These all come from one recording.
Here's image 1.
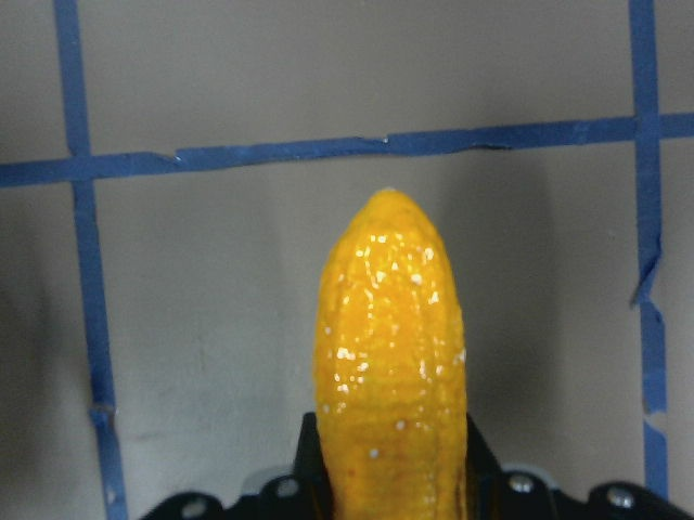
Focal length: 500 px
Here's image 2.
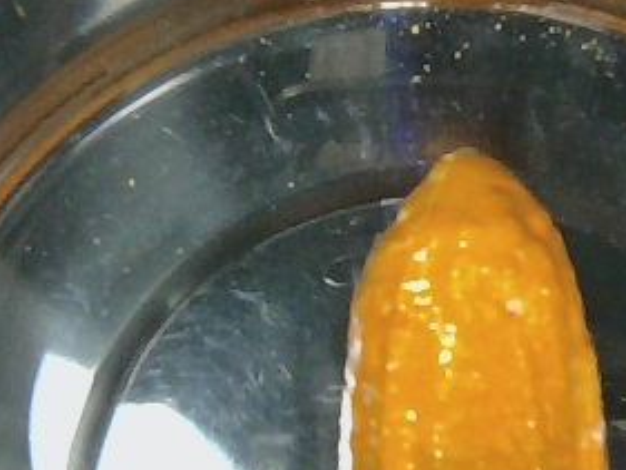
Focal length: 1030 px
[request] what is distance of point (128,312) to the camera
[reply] 0.184 m
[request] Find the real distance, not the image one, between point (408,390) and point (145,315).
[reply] 0.058 m
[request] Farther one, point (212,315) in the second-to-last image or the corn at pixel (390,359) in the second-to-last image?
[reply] point (212,315) in the second-to-last image
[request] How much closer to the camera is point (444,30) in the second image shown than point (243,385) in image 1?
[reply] 0.049 m
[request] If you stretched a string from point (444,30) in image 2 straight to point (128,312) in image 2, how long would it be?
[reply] 0.073 m
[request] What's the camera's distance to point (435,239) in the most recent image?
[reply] 0.148 m
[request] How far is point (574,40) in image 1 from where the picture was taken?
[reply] 0.201 m
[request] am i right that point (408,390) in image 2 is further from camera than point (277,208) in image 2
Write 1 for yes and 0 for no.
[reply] 0
